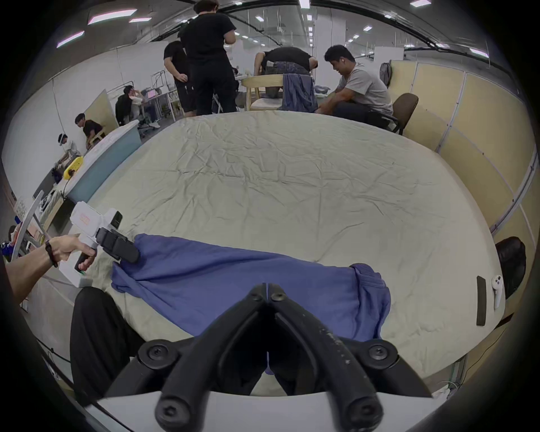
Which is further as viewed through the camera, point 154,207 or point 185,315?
point 154,207

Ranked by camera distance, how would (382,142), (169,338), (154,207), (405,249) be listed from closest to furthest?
(169,338) → (405,249) → (154,207) → (382,142)

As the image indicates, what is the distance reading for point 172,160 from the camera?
53.5 cm

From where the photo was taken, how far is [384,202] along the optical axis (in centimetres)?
35.5

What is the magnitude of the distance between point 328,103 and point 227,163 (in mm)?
1087

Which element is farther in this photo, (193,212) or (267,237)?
(193,212)

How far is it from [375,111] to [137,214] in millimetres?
1544

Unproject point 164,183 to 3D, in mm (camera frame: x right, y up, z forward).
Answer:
(-343, 107, 442)

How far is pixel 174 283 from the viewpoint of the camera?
0.788 ft

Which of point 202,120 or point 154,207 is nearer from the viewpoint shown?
point 154,207

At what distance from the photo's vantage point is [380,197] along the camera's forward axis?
36.8cm

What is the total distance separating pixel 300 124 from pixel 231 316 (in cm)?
81.4

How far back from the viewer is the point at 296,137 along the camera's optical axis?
0.58 metres

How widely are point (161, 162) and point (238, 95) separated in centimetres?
172.7

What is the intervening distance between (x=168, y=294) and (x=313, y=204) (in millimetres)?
353

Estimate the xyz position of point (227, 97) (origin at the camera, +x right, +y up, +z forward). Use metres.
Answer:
(-0.369, 1.028, 1.104)

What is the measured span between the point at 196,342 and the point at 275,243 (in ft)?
0.84

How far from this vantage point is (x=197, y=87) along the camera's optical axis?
0.97 meters

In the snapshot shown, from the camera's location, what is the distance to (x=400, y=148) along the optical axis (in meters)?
0.58

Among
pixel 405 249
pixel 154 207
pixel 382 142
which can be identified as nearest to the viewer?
pixel 405 249

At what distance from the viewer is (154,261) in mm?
257

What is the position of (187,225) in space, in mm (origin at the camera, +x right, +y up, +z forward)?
(-191, -21, 336)

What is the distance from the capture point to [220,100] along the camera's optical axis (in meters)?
1.11
